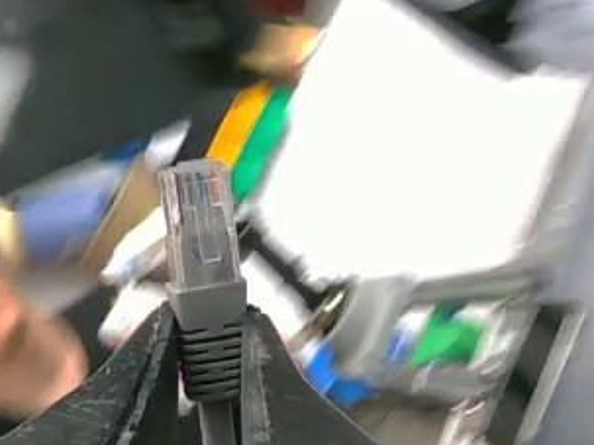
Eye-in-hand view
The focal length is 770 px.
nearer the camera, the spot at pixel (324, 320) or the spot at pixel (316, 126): spot at pixel (324, 320)
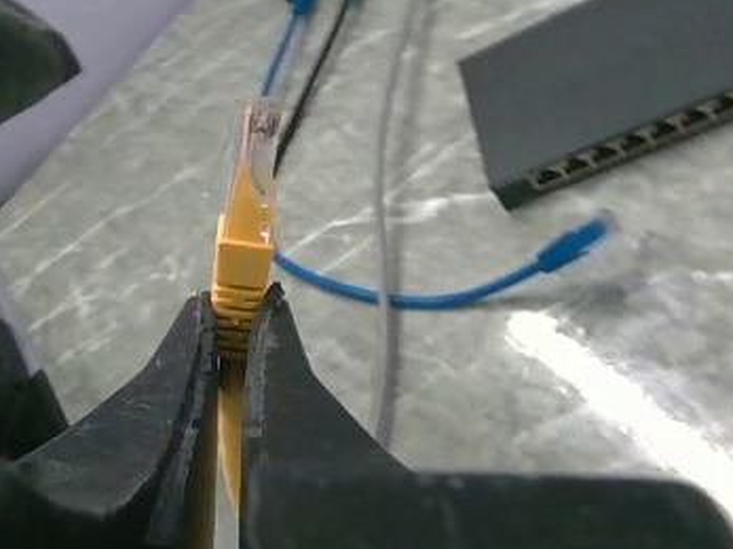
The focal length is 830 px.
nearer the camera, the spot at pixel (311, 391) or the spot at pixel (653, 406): spot at pixel (311, 391)
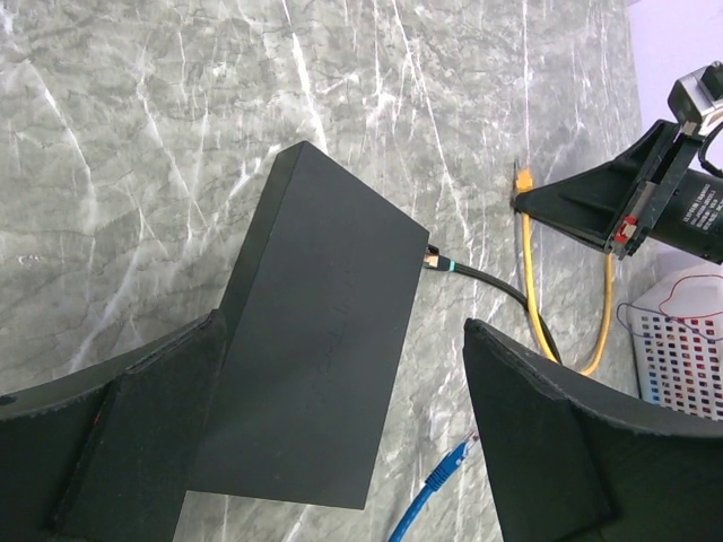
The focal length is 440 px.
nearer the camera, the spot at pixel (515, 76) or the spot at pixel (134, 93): spot at pixel (134, 93)
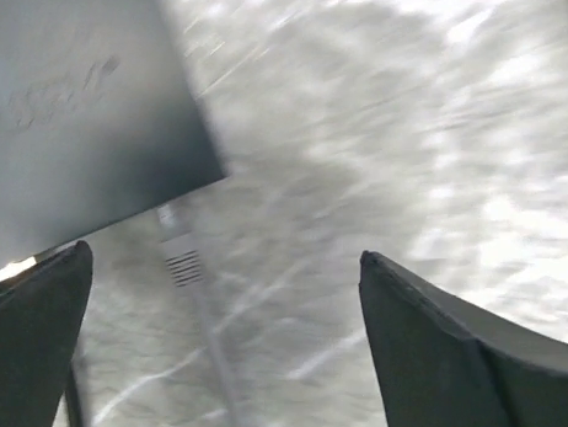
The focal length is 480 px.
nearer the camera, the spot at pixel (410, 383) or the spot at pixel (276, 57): spot at pixel (410, 383)
